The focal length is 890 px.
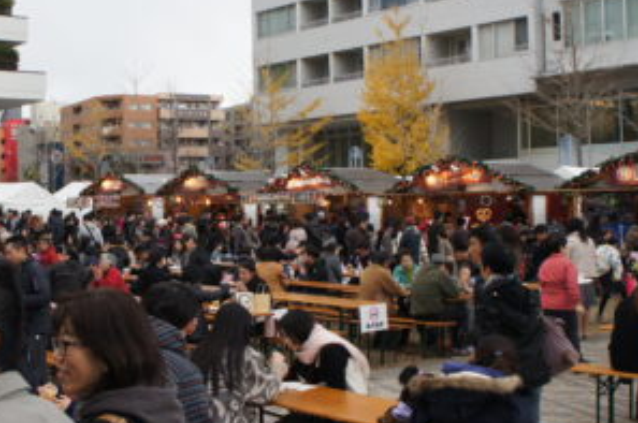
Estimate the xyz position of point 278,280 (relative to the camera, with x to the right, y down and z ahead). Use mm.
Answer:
(-698, 1159, 15076)

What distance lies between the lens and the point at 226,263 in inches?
695

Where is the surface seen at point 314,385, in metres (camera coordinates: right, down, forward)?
(-0.04, 1.29, 6.65)

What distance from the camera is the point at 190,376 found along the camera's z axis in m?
3.85

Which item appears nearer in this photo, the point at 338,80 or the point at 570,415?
the point at 570,415

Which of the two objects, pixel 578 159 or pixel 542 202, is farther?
pixel 578 159

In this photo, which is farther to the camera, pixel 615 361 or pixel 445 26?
pixel 445 26

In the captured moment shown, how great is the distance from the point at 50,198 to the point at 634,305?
26551mm

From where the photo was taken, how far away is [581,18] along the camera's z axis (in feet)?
124

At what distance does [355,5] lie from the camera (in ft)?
157

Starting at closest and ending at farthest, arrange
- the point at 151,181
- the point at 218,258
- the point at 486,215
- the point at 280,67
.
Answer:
1. the point at 218,258
2. the point at 486,215
3. the point at 151,181
4. the point at 280,67

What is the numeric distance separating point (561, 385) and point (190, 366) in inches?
320

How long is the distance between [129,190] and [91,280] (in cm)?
2311

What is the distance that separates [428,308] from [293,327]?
6.37m

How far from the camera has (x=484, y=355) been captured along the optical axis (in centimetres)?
481

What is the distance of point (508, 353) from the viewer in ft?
15.6

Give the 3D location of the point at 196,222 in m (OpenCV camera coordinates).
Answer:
(-3.99, 0.35, 28.86)

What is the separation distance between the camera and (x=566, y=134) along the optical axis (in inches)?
1476

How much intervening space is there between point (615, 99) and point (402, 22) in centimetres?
1098

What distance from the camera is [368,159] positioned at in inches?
1837

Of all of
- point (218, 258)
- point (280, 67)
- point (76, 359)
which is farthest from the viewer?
point (280, 67)

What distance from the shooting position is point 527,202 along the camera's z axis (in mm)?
23680

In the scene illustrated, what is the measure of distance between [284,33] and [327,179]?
2646cm
